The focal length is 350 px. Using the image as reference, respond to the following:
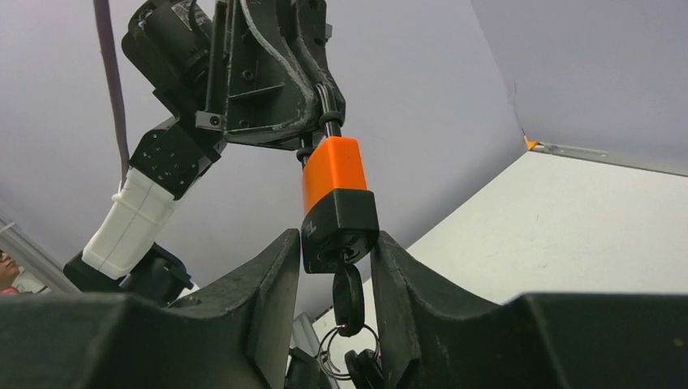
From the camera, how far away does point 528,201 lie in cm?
76.7

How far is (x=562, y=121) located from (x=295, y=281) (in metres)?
0.89

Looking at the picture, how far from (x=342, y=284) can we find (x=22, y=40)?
0.73m

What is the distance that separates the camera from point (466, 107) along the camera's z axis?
872mm

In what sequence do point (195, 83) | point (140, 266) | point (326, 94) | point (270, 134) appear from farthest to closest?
point (140, 266), point (195, 83), point (270, 134), point (326, 94)

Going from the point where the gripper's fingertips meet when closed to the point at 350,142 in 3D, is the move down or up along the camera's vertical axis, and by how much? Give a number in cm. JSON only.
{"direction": "up", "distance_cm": 3.8}

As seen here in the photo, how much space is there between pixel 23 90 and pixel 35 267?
308 millimetres

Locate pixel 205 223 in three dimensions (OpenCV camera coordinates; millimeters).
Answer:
(-281, 61, 727)

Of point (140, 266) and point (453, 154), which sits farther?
point (453, 154)

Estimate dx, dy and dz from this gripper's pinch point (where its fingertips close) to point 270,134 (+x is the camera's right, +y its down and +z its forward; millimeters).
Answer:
(-34, -49, 34)

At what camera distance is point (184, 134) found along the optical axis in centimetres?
30.7

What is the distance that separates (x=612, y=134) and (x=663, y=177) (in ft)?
0.45

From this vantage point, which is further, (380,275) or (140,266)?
(140,266)

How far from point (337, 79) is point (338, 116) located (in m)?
0.64

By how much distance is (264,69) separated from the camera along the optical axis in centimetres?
20.3

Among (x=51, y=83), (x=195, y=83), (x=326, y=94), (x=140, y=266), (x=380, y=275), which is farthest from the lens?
(x=51, y=83)

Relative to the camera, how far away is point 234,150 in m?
0.71

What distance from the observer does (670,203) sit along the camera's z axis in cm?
58.0

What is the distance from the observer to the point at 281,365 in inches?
4.21

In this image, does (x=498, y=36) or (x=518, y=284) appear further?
(x=498, y=36)

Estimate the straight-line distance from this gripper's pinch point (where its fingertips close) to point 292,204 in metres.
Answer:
0.64

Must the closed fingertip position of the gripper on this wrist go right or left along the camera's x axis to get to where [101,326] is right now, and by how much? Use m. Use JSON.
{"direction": "left", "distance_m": 0.019}

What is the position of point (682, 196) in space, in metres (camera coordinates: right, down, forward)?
(0.567, 0.004, 0.578)

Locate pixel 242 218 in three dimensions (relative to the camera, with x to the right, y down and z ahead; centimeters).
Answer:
(-21.0, 5.2, 75.1)

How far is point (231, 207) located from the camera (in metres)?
0.74

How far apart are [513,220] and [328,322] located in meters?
0.46

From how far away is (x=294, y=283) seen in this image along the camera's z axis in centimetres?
13.4
